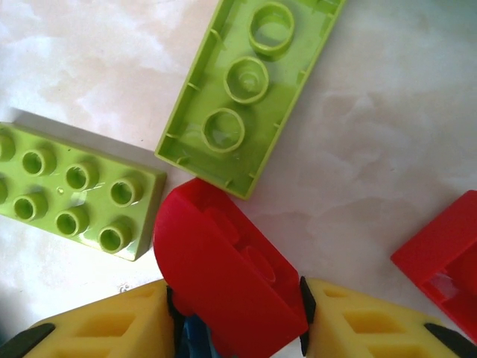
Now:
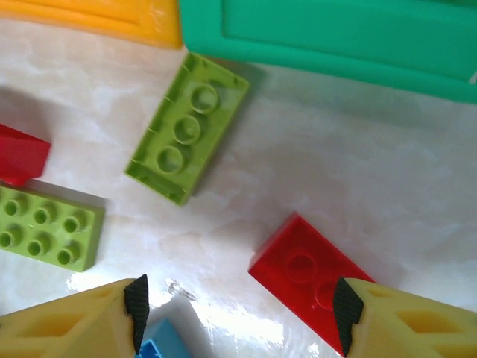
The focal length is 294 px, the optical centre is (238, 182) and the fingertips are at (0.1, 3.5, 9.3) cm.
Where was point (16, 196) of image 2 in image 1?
[38, 145]
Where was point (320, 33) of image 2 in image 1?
out of view
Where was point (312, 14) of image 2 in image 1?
out of view
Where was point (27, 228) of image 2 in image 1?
[55, 194]
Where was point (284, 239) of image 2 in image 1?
out of view
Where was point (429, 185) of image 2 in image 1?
out of view
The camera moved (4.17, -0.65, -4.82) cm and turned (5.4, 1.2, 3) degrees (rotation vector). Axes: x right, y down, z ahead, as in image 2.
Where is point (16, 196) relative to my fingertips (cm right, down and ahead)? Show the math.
Same point in image 1: (38, 145)
Lens distortion: small, but there's too little parallax to triangulate reliably
Depth by eye ~ 14.5 cm
Right of the camera ~ -11.1 cm
Down from the camera ~ 0.7 cm
From the fingertips = (right, down, depth) - fingertips = (-11.1, 0.7, 14.5) - (0.1, 3.5, 9.3) = (-11.2, -2.8, 5.2) cm
Between the fingers? no
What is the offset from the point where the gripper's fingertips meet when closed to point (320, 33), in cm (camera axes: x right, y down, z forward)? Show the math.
Same point in image 1: out of view, so can't triangulate
Depth by eye ~ 10.3 cm
Right of the camera = (x - centre x) * depth / focal length = (320 - 238) * 10.3 / 294 = 2.9 cm
Down from the camera = (y - centre y) * depth / focal length = (33 - 182) * 10.3 / 294 = -5.2 cm
From the fingertips = (right, down, depth) - fingertips = (2.9, -5.2, 10.3) - (0.1, 3.5, 9.3) = (2.8, -8.7, 1.0) cm
Between the fingers? no
